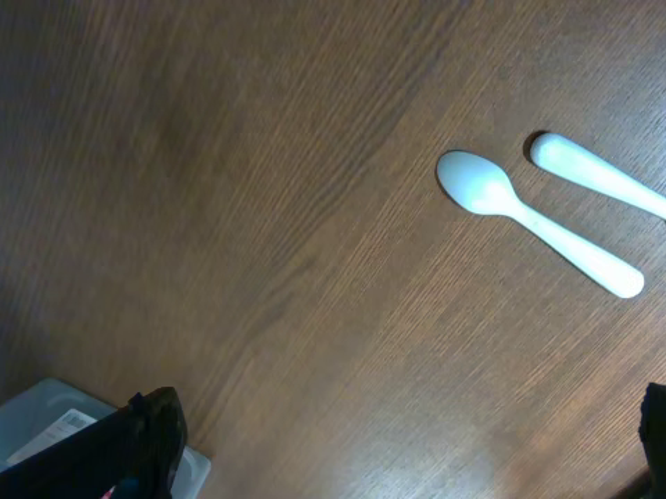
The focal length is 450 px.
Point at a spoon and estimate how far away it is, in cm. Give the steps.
Location: (475, 180)
Edge pixels: (439, 162), (642, 284)
Apparent span = √((642 − 439)² + (284 − 162)²) = 237 px
Real span ≈ 15.8 cm
Distance from the camera = focal length × real span / apparent span = 450 × 15.8 / 237 = 30.0 cm
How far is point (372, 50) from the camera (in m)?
0.272
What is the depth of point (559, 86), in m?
0.268
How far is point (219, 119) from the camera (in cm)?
29.6
